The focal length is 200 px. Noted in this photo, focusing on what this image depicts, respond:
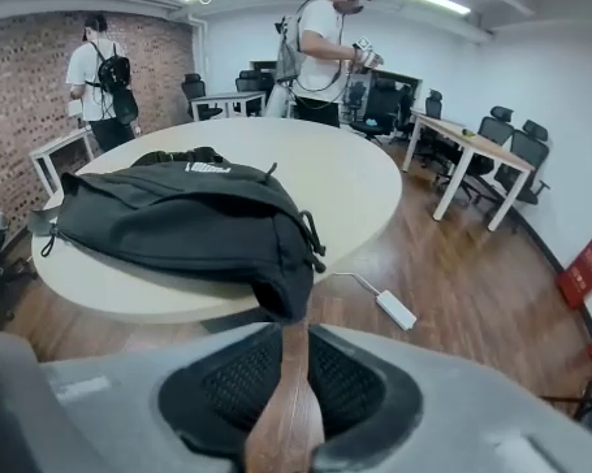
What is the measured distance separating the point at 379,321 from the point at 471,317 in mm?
616

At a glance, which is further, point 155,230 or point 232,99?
point 232,99

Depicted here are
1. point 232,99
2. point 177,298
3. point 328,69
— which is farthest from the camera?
point 232,99

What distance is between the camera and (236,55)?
3.157 m

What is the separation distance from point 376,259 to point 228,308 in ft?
4.062

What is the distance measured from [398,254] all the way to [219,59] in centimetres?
503.1

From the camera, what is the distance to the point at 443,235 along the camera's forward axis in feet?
4.742

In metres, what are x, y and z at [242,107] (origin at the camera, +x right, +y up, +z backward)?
(-0.705, 1.702, -2.247)

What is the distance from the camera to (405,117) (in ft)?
10.022

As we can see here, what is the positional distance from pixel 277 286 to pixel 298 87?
4.061 feet

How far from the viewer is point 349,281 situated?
1123 mm

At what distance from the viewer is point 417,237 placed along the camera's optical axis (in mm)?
1427

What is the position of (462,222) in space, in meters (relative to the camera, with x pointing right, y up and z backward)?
(1.652, 0.122, -1.606)

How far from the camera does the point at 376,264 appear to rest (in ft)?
3.997

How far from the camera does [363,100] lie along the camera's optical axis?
3.681 m

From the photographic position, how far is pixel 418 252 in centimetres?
129.7

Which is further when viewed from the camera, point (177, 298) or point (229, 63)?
point (229, 63)

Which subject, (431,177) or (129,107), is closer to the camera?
(129,107)

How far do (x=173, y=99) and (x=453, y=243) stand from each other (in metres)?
5.095

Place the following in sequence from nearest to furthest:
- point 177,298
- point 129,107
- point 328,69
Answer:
point 177,298 → point 328,69 → point 129,107

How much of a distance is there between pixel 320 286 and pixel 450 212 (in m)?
1.684

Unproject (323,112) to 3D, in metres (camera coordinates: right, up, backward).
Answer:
(0.168, 0.761, -1.071)

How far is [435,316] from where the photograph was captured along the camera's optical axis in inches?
36.53
